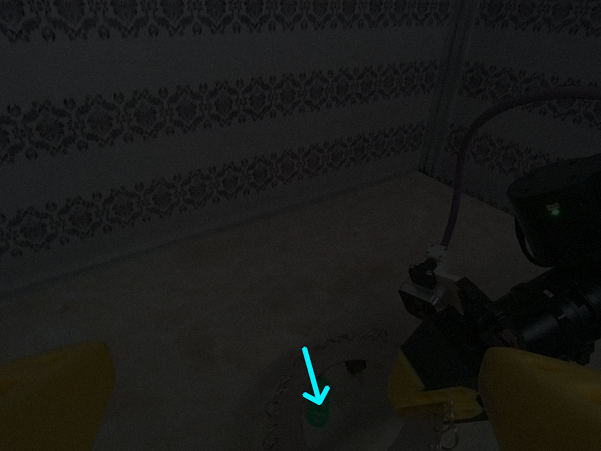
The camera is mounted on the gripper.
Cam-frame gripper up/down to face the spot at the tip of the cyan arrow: Down.
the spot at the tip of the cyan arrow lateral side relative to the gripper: Right.
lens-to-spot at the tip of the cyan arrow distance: 0.355 m.
